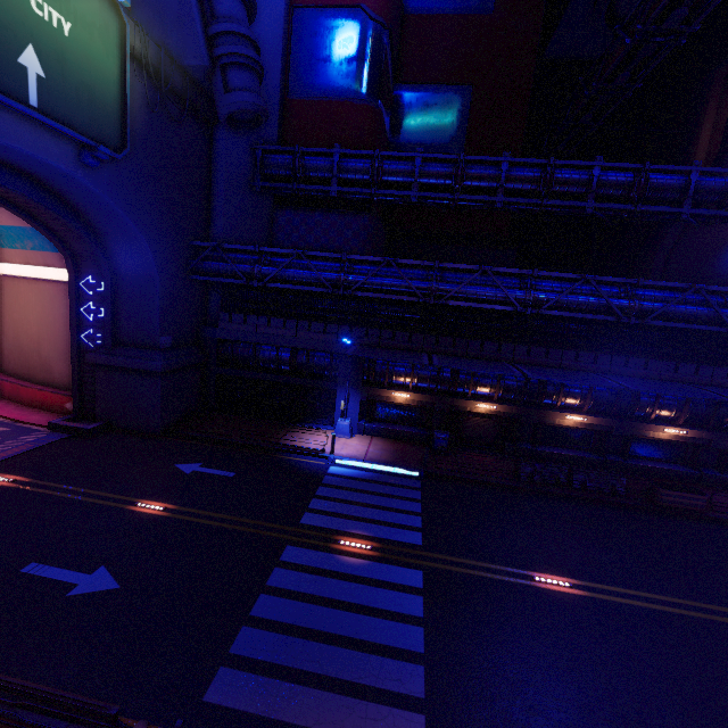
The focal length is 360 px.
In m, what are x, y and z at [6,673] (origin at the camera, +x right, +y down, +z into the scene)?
(-7.44, 6.45, 7.57)

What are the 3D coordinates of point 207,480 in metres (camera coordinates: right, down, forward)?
(-6.84, 5.10, 15.92)

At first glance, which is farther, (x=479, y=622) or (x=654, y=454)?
(x=654, y=454)

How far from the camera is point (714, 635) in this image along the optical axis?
34.1 ft

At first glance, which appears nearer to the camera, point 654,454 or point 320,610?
point 320,610

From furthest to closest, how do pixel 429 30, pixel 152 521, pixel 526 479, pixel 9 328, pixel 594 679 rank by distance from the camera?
pixel 429 30 > pixel 9 328 > pixel 526 479 > pixel 152 521 > pixel 594 679

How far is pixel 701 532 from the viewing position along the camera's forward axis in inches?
621

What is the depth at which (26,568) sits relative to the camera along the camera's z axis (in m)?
10.3

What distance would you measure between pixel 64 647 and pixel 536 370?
19175 millimetres

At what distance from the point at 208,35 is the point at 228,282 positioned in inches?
480

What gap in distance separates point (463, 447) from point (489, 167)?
1679 cm

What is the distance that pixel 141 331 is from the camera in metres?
19.7

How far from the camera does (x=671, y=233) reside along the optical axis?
26250mm

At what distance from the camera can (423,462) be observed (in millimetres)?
18984

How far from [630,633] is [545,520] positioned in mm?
5389

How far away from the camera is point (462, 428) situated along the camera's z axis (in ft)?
73.7

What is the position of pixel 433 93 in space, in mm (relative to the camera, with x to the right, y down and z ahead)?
(5796, -22382, 30156)

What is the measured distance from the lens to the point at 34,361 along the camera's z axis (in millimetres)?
22125

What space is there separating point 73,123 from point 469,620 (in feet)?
68.0

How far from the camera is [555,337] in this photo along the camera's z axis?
20406 mm

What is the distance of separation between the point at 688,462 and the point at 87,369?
34544mm

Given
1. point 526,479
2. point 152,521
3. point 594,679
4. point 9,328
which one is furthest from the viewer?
point 9,328

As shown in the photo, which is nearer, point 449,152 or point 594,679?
point 594,679
